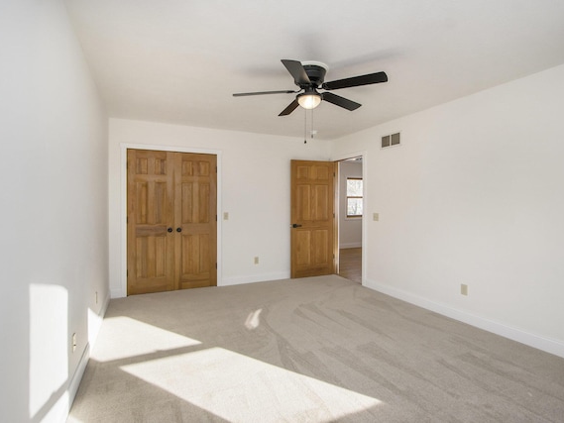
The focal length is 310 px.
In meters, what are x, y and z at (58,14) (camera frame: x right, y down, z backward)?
(-1.28, -1.13, -1.82)

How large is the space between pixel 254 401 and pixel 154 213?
3.37 meters

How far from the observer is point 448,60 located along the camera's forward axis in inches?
104

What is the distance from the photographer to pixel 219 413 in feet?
6.59

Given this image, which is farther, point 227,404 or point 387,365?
point 387,365

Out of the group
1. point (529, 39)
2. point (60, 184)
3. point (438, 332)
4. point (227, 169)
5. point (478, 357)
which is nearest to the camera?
point (60, 184)

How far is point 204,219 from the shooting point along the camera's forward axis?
505cm

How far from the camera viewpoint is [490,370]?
2.49 meters

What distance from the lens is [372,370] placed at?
2.51m

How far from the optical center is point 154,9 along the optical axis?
2.00 meters

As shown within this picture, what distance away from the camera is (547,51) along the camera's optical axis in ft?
8.06

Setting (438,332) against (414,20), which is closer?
(414,20)

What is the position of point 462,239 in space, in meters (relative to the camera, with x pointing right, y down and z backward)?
(2.08, 0.32, -3.56)

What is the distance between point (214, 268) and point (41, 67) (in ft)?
12.9

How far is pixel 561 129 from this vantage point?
8.94 ft

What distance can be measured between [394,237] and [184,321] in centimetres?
303

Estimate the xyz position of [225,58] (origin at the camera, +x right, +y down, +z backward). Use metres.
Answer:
(-0.47, -1.28, -2.64)

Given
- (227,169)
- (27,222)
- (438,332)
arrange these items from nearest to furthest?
(27,222) < (438,332) < (227,169)

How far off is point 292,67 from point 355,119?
2473 millimetres

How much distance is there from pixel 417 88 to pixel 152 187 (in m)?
3.80

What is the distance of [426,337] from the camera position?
3107 millimetres

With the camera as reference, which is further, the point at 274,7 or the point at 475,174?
the point at 475,174

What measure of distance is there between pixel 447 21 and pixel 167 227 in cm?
424
